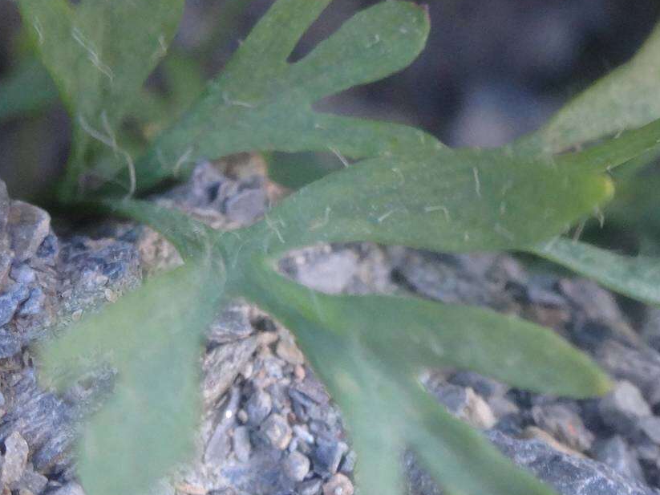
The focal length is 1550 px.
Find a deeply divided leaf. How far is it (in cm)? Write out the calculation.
Location: (299, 86)
Edge pixels: (138, 171), (427, 20)
Apparent span = sqrt((427 - 138)^2 + (171 - 20)^2) = 326 px
Actual span ≈ 2.1 cm
Depth = focal length * actual span / apparent span = 1550 * 2.1 / 326 = 10.0 cm
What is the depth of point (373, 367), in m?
0.09
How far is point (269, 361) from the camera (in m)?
0.10
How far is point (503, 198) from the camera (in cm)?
9.0
